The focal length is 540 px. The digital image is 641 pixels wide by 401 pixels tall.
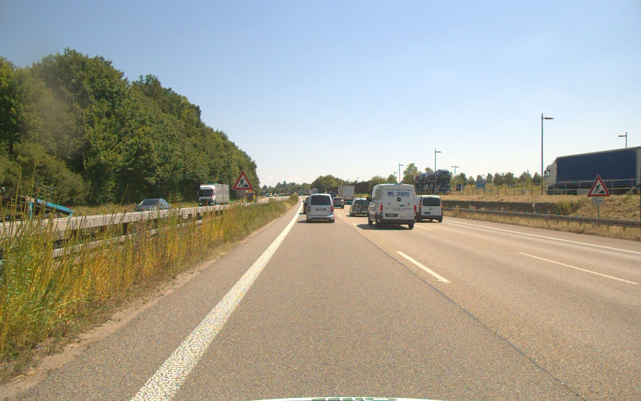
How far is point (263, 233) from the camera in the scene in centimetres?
2398

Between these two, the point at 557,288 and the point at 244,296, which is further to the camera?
the point at 557,288

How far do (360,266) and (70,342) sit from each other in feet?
24.9

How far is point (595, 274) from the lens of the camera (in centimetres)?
1164

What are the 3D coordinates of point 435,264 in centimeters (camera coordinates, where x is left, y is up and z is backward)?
(-263, -155, -1294)

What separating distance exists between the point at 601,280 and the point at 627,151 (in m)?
38.8

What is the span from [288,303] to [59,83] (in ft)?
220

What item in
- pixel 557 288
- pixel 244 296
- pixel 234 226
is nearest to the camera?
pixel 244 296

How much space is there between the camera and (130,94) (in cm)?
7832

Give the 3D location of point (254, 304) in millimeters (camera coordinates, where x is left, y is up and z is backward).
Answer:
(1034, -1491, -7875)

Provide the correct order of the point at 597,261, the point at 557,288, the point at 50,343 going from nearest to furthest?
1. the point at 50,343
2. the point at 557,288
3. the point at 597,261

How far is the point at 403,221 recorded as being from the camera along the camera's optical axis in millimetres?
27216

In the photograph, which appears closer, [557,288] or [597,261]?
[557,288]

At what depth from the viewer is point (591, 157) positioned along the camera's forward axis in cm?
4939

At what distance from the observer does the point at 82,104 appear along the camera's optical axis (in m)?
67.9

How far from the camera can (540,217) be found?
32498mm

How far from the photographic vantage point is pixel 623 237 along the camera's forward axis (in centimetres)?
2288

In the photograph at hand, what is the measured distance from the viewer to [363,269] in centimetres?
1202

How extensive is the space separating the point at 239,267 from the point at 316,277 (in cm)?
224

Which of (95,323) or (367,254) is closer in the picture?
(95,323)

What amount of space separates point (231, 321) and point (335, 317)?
1338 millimetres

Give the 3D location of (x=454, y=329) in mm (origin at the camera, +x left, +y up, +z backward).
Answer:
(-1580, -1540, -6595)

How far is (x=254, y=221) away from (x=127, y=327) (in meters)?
20.3
